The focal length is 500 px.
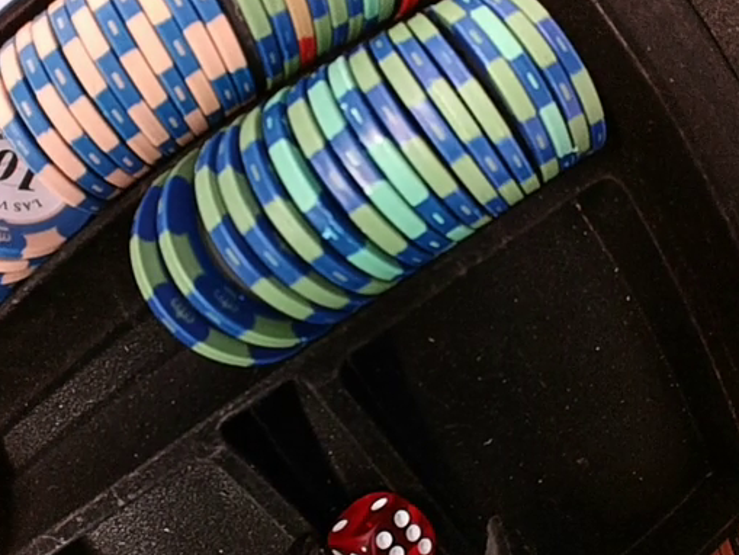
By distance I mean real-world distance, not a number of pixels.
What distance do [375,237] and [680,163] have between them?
60 mm

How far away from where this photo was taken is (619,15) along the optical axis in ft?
0.24

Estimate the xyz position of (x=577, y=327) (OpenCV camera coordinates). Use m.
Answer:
(0.048, 0.011, 0.108)

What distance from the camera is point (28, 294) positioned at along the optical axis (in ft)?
0.28

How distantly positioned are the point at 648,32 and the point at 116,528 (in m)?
0.16

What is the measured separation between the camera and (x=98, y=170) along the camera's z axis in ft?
0.25

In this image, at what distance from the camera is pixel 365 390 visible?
105 millimetres

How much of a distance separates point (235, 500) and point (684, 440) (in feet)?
0.38

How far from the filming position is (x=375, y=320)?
88 mm

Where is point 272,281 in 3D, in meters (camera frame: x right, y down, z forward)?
(-0.014, 0.000, 0.071)

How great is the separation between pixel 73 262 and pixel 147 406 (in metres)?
0.03

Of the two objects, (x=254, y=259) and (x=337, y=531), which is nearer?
(x=254, y=259)

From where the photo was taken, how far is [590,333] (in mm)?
108

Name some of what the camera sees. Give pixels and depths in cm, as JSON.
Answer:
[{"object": "case", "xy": [616, 390], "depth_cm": 10.9}]

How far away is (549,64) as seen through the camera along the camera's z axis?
0.07 meters

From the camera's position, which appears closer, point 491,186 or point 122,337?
point 491,186

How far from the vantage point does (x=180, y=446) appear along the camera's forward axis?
8.4 centimetres
